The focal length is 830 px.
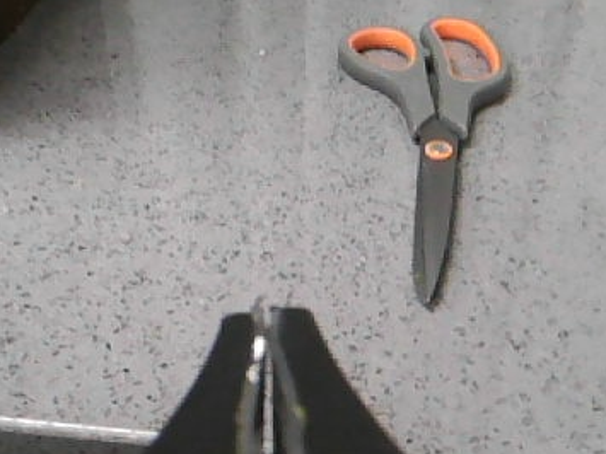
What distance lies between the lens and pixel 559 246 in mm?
307

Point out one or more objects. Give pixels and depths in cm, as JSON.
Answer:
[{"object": "scissors", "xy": [432, 115], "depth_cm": 35.7}]

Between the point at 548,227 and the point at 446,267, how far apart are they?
1.82 inches

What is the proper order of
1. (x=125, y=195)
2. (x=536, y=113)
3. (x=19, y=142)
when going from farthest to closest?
(x=536, y=113) > (x=19, y=142) > (x=125, y=195)

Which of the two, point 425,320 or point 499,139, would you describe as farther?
point 499,139

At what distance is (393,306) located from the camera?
282mm

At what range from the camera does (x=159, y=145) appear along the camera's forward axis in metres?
0.352

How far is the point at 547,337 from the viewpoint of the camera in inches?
10.78

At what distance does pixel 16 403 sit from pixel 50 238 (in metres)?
0.074

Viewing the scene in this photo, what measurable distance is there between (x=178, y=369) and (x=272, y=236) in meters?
0.068

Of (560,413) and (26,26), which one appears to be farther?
(26,26)

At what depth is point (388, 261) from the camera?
0.299 meters

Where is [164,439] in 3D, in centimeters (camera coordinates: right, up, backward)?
(-1.3, -2.0, -8.3)

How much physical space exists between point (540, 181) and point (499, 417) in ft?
0.393

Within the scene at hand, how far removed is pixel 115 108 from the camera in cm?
37.5

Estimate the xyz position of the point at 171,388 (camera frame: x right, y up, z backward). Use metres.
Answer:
(-0.039, -0.048, -0.254)

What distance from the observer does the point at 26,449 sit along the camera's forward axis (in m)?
0.248

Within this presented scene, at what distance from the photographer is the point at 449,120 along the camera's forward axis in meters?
0.355
